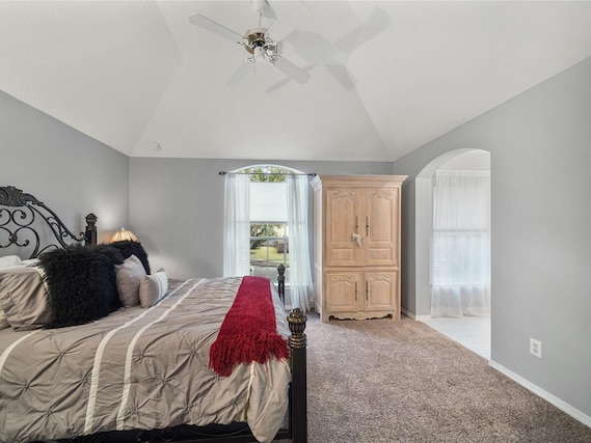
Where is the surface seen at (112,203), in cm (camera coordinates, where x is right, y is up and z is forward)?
(-246, 24, 339)

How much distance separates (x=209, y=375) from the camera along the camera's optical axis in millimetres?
1354

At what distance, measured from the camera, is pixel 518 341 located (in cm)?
238

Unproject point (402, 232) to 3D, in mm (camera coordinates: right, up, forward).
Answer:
(1645, -177, 4195)

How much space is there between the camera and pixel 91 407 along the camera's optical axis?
1266mm

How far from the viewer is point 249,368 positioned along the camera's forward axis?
1359 millimetres

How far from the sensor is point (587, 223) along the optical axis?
189 cm

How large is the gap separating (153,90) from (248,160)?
5.12 feet

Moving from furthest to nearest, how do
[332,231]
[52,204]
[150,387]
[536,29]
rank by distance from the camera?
1. [332,231]
2. [52,204]
3. [536,29]
4. [150,387]

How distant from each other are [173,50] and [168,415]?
120 inches

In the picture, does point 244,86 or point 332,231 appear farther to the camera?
point 332,231

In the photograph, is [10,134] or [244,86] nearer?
[10,134]

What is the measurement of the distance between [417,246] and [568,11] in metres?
2.66

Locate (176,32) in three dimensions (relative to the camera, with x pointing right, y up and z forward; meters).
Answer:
(-1.12, 1.76, 2.39)

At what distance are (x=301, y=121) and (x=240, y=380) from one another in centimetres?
318

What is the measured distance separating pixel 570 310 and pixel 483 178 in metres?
2.71

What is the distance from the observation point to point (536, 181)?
2223 millimetres

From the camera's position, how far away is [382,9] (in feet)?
6.87

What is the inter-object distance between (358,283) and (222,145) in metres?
2.80

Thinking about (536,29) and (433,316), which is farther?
(433,316)

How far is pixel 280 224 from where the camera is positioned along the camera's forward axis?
14.1ft

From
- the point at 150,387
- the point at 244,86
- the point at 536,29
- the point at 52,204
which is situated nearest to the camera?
the point at 150,387

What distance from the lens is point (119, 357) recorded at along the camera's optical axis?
1.31 metres
